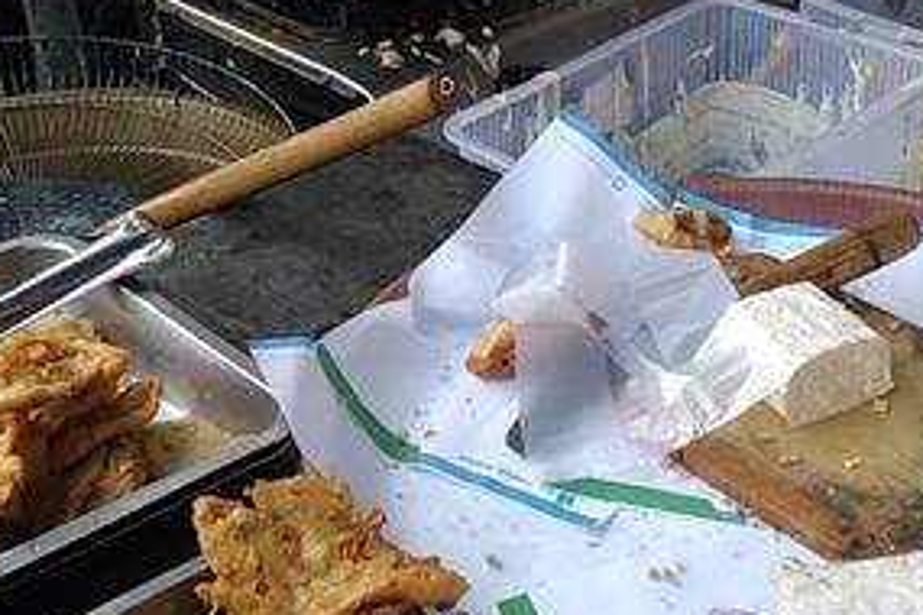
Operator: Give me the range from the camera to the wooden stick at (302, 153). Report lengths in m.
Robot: 1.41
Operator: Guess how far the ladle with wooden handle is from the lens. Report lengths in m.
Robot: 1.37
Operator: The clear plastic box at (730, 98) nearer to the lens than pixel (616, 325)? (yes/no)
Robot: No
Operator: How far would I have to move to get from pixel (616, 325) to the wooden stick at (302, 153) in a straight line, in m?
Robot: 0.22
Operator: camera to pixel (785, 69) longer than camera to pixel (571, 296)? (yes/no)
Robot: Yes
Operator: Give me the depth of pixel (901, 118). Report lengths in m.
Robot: 1.62
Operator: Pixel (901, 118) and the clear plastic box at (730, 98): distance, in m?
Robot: 0.14
